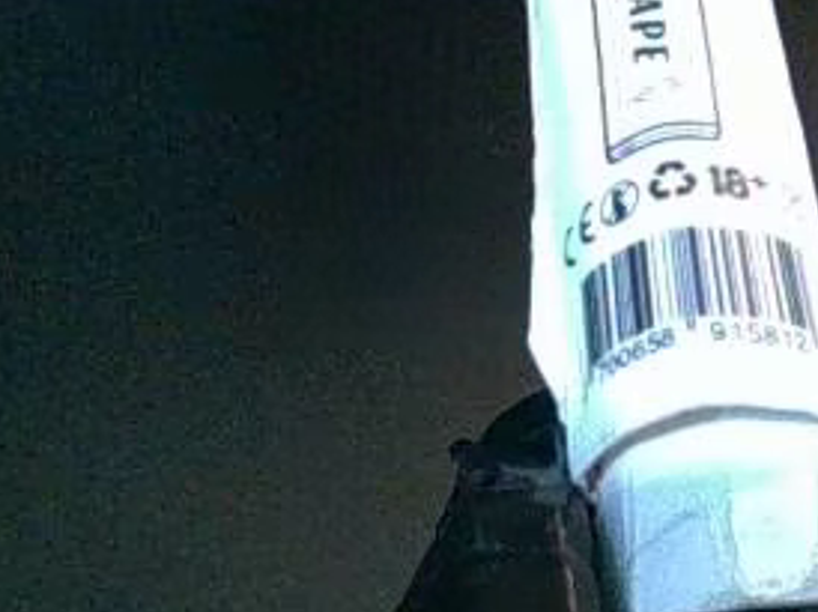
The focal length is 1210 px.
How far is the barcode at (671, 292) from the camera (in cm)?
8.2
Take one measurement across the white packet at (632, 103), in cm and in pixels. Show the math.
Physical size: about 2.1 cm
Edges: (534, 125), (785, 70)
Size in pixels = sqrt((785 - 534)^2 + (125 - 70)^2) = 257 px
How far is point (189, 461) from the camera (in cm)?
37.8
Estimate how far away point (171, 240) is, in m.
0.34
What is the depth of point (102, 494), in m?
0.36
